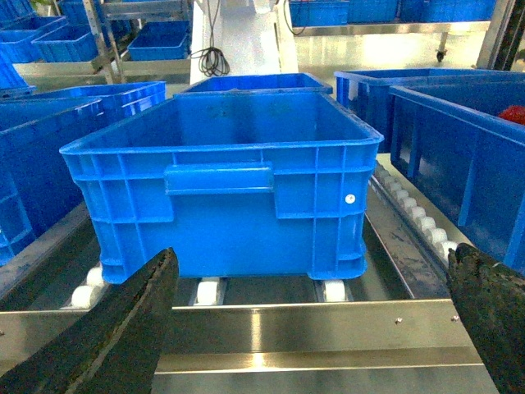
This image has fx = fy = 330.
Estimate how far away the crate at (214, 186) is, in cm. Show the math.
Physical size ~ 29.6 cm
Edges: (81, 189), (366, 183)
Size in pixels = sqrt((366 - 81)**2 + (189 - 183)**2) = 285 px
Depth = focal length * physical size / size in pixels = 330 * 29.6 / 285 = 34.3 cm
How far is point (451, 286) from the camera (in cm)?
10.0
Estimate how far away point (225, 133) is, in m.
0.717
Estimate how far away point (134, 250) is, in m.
0.369
